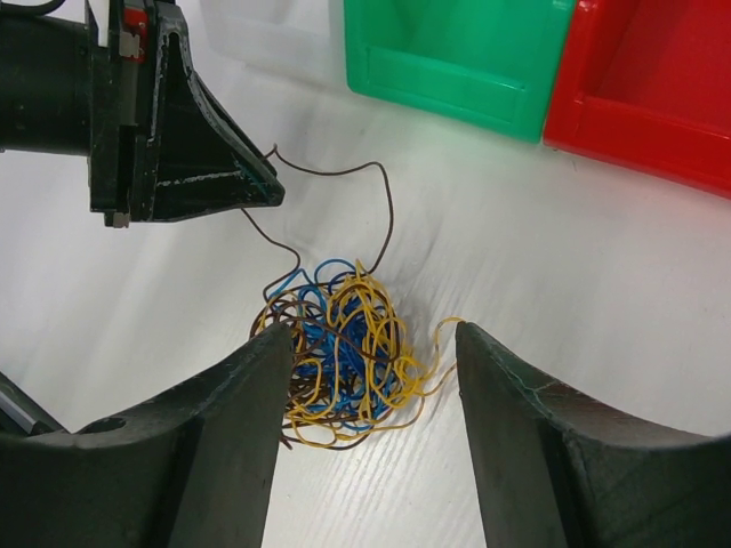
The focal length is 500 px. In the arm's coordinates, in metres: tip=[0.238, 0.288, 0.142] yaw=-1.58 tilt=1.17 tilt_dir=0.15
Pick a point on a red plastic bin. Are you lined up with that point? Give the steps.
Red plastic bin: at (709, 90)
Going straight down, the gripper lands at: (461, 362)
Error right in the image ≈ 0.135 m
Error up in the image ≈ 0.132 m
Image right, in the arm's axes = (cos(yaw), sin(yaw)) = (cos(-1.58), sin(-1.58)) = (-0.009, -1.000)
Image up, in the arm's axes = (-sin(yaw), cos(yaw)) = (1.000, -0.009)
Move = error right × image right + error up × image up = 0.135 × (-0.009, -1.000) + 0.132 × (1.000, -0.009) = (0.131, -0.136) m
Goal = tip + move = (0.238, 0.288) + (0.131, -0.136) = (0.369, 0.152) m
Distance to move = √(0.131² + (-0.136)²) = 0.189 m
Lined up (within 0.02 m)? 0.189 ≥ 0.02, so no
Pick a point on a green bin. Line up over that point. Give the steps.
Green bin: at (419, 69)
Going straight down, the gripper lands at: (461, 362)
Error right in the image ≈ -0.005 m
Error up in the image ≈ 0.152 m
Image right, in the arm's axes = (cos(yaw), sin(yaw)) = (cos(-1.58), sin(-1.58)) = (-0.009, -1.000)
Image up, in the arm's axes = (-sin(yaw), cos(yaw)) = (1.000, -0.009)
Move = error right × image right + error up × image up = -0.005 × (-0.009, -1.000) + 0.152 × (1.000, -0.009) = (0.152, 0.004) m
Goal = tip + move = (0.238, 0.288) + (0.152, 0.004) = (0.390, 0.292) m
Distance to move = √(0.152² + 0.004²) = 0.152 m
Lined up before moving (within 0.02 m)? 0.152 ≥ 0.02, so no
